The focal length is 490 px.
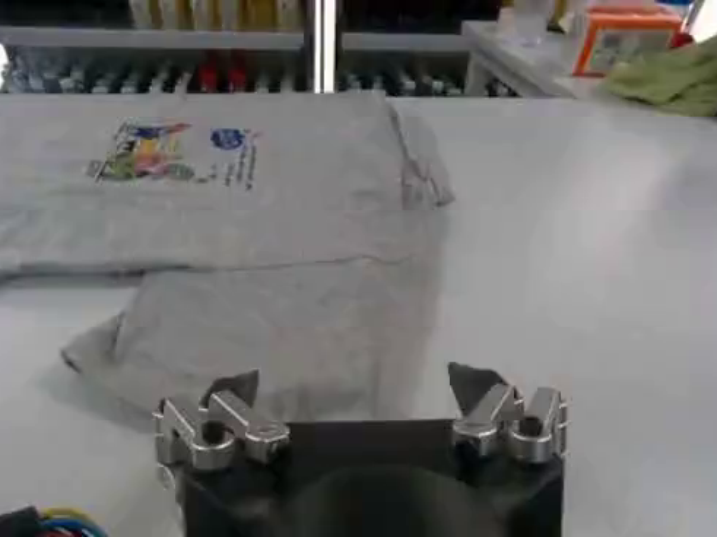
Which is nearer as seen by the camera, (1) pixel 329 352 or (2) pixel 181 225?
(1) pixel 329 352

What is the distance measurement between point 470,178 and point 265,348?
0.917ft

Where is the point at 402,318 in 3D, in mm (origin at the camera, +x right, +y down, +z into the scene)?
(26, 31, 295)

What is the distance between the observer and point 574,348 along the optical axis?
11.24 inches

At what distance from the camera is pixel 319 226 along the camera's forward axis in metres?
0.37

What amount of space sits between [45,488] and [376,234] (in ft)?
0.84

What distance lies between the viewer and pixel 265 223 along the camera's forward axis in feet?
1.22

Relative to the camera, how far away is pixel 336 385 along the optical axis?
249mm

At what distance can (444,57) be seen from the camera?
1.52 m

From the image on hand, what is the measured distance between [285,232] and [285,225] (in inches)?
0.40

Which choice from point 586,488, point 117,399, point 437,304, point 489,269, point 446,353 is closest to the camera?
point 586,488

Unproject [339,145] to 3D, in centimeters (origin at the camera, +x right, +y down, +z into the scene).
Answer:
(-2.0, -12.7, 50.2)

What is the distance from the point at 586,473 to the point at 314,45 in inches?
46.93

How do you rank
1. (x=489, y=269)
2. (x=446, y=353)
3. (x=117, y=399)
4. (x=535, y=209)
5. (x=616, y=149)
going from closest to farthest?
(x=117, y=399), (x=446, y=353), (x=489, y=269), (x=535, y=209), (x=616, y=149)

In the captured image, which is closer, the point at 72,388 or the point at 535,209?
the point at 72,388

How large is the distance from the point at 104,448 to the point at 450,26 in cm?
135.9

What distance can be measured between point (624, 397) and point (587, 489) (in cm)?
6.5

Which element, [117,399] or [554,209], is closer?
[117,399]

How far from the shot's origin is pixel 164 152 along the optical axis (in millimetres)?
466

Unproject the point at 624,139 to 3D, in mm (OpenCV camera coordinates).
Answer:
(309, -150, 570)

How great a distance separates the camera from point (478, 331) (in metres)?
0.29

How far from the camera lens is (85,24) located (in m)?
1.18

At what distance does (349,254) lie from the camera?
345 millimetres
